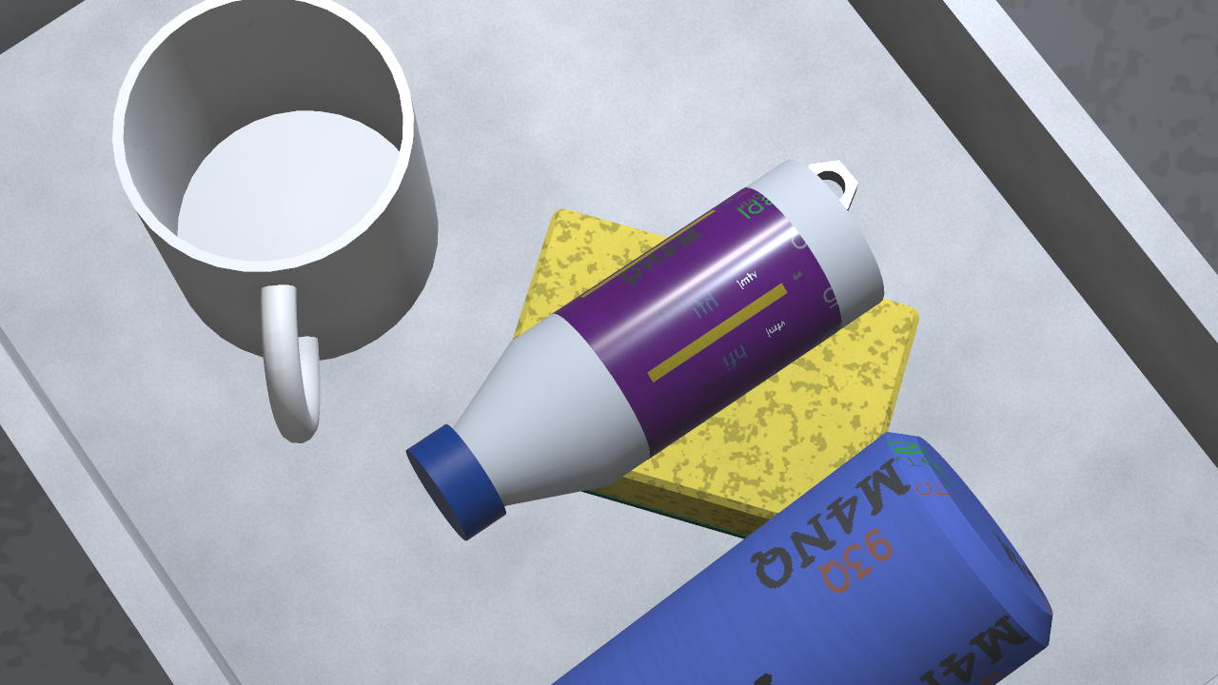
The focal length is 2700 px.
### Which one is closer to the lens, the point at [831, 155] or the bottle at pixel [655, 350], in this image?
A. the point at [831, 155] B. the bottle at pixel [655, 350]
B.

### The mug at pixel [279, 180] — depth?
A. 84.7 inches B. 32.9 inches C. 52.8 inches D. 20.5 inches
B.

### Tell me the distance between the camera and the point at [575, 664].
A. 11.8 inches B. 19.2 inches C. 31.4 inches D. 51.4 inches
C.

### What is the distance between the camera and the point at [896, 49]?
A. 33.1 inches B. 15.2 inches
A.

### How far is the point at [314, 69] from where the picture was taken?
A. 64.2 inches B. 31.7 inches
B.

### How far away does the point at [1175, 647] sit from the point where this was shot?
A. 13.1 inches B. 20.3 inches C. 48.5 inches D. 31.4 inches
D.

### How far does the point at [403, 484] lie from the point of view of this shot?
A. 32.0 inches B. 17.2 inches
A.

